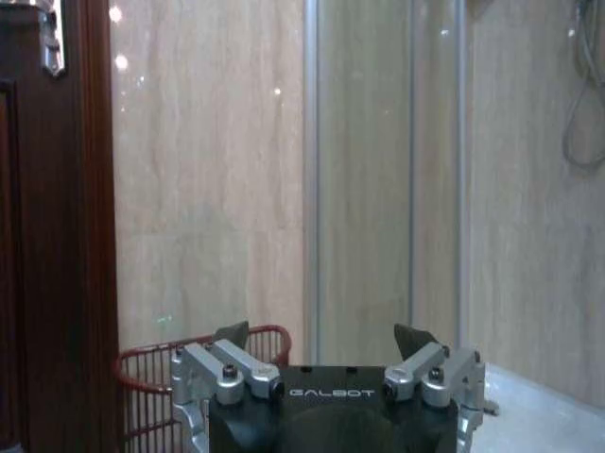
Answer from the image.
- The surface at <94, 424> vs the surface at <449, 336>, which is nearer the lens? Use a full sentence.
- Of the surface at <94, 424> and the surface at <449, 336>, the lower depth value goes to the surface at <449, 336>.
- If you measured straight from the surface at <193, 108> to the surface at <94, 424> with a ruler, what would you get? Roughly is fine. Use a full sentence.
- The vector from the surface at <193, 108> to the surface at <94, 424> has a length of 59 centimetres.
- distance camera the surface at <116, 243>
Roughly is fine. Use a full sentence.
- Seen from the camera, the surface at <116, 243> lies at a depth of 71 centimetres.
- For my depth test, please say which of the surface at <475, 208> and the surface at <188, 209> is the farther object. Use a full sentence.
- Seen from the camera, of the surface at <475, 208> and the surface at <188, 209> the further one is the surface at <475, 208>.
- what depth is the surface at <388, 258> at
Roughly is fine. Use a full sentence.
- The range from the camera to the surface at <388, 258> is 68 centimetres.
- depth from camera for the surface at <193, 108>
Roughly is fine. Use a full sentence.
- The surface at <193, 108> appears at a camera distance of 78 centimetres.
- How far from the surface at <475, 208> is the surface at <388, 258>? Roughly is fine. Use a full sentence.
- Between the surface at <388, 258> and the surface at <475, 208>, the distance is 83 centimetres.
